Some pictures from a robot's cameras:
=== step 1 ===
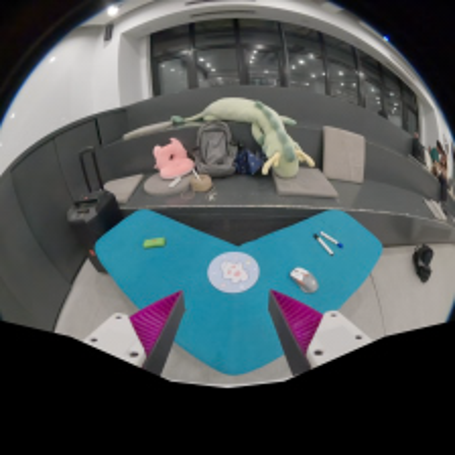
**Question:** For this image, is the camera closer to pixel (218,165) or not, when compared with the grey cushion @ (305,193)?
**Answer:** no

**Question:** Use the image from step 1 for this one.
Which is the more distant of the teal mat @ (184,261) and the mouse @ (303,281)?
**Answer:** the teal mat

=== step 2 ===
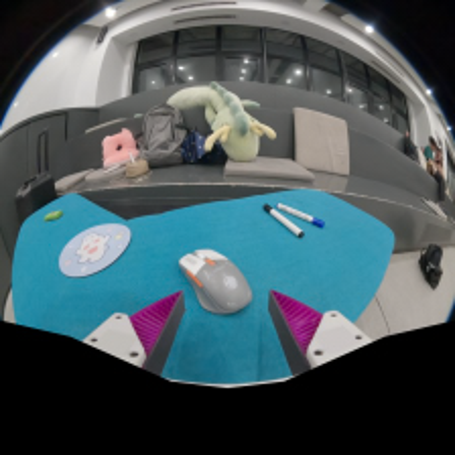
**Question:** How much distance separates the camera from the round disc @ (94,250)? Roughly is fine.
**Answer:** approximately 29 cm

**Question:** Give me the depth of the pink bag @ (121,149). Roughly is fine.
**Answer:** approximately 110 cm

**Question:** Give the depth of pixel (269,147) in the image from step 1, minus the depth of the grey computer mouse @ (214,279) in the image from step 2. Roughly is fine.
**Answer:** 90 cm

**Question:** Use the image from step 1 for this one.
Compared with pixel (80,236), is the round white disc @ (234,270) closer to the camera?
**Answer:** yes

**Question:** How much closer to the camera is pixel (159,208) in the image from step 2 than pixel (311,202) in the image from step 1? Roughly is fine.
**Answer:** 30 cm

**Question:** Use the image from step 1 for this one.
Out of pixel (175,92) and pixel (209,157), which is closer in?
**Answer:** pixel (209,157)

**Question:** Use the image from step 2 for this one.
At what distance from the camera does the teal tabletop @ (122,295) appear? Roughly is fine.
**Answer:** approximately 21 cm

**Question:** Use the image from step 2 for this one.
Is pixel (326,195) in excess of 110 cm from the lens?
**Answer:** no

